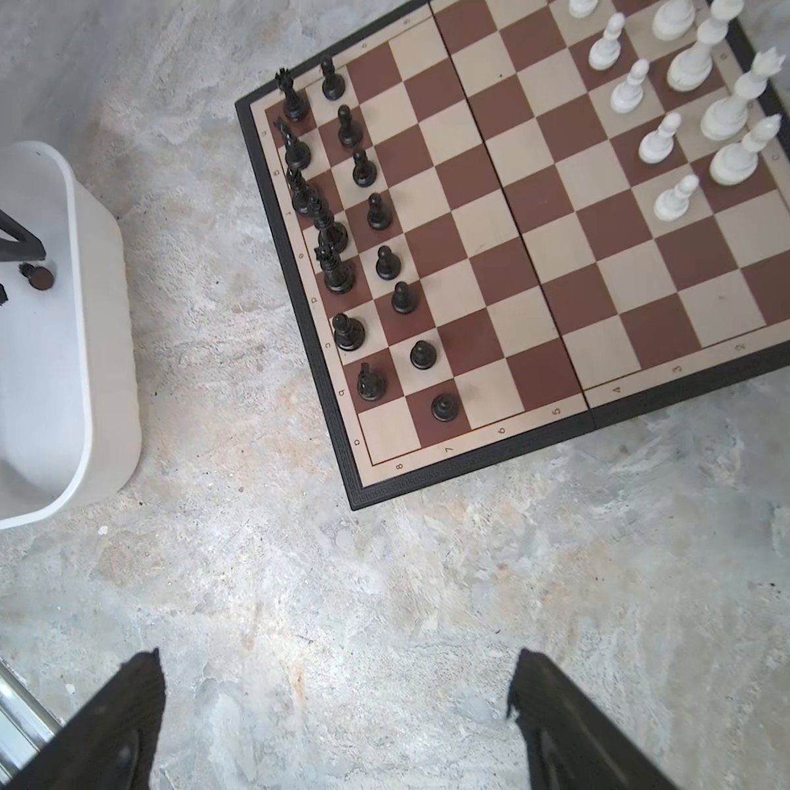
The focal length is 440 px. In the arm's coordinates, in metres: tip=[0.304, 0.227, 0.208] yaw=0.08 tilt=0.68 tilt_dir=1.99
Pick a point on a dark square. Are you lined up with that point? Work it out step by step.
Dark square: at (786, 281)
Where the gripper would land if lowered straight down: (409, 563)
Gap right in the image ~ 0.202 m
Gap up in the image ~ 0.141 m
Image right, in the arm's axes = (cos(yaw), sin(yaw)) = (cos(0.08), sin(0.08)) = (0.997, 0.080)
Image up, in the arm's axes = (-sin(yaw), cos(yaw)) = (-0.080, 0.997)
Move = gap right * image right + gap up * image up = 0.202 * (0.997, 0.080) + 0.141 * (-0.080, 0.997) = (0.190, 0.157) m
Goal = tip + move = (0.304, 0.227) + (0.190, 0.157) = (0.494, 0.384) m
Distance to move = sqrt(0.190**2 + 0.157**2) = 0.246 m
Lined up (within 0.02 m)? 0.246 >= 0.02, so no
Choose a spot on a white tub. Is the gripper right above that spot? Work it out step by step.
White tub: at (13, 382)
Where the gripper would land if lowered straight down: (409, 563)
Gap right in the image ~ -0.324 m
Gap up in the image ~ 0.130 m
Image right, in the arm's axes = (cos(yaw), sin(yaw)) = (cos(0.08), sin(0.08)) = (0.997, 0.080)
Image up, in the arm's axes = (-sin(yaw), cos(yaw)) = (-0.080, 0.997)
Move = gap right * image right + gap up * image up = -0.324 * (0.997, 0.080) + 0.130 * (-0.080, 0.997) = (-0.333, 0.104) m
Goal = tip + move = (0.304, 0.227) + (-0.333, 0.104) = (-0.029, 0.331) m
Distance to move = sqrt((-0.333)**2 + 0.104**2) = 0.349 m
Lined up (within 0.02 m)? 0.349 >= 0.02, so no
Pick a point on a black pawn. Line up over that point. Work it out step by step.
Black pawn: at (365, 168)
Where the gripper would land if lowered straight down: (409, 563)
Gap right in the image ~ -0.017 m
Gap up in the image ~ 0.234 m
Image right, in the arm's axes = (cos(yaw), sin(yaw)) = (cos(0.08), sin(0.08)) = (0.997, 0.080)
Image up, in the arm's axes = (-sin(yaw), cos(yaw)) = (-0.080, 0.997)
Move = gap right * image right + gap up * image up = -0.017 * (0.997, 0.080) + 0.234 * (-0.080, 0.997) = (-0.036, 0.232) m
Goal = tip + move = (0.304, 0.227) + (-0.036, 0.232) = (0.268, 0.459) m
Distance to move = sqrt((-0.036)**2 + 0.232**2) = 0.235 m
Lined up before moving (within 0.02 m)? 0.235 >= 0.02, so no
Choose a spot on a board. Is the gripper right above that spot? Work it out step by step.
Board: at (588, 314)
Where the gripper would land if lowered straight down: (409, 563)
Gap right in the image ~ 0.108 m
Gap up in the image ~ 0.134 m
Image right, in the arm's axes = (cos(yaw), sin(yaw)) = (cos(0.08), sin(0.08)) = (0.997, 0.080)
Image up, in the arm's axes = (-sin(yaw), cos(yaw)) = (-0.080, 0.997)
Move = gap right * image right + gap up * image up = 0.108 * (0.997, 0.080) + 0.134 * (-0.080, 0.997) = (0.097, 0.142) m
Goal = tip + move = (0.304, 0.227) + (0.097, 0.142) = (0.401, 0.369) m
Distance to move = sqrt(0.097**2 + 0.142**2) = 0.172 m
Lined up (within 0.02 m)? 0.172 >= 0.02, so no
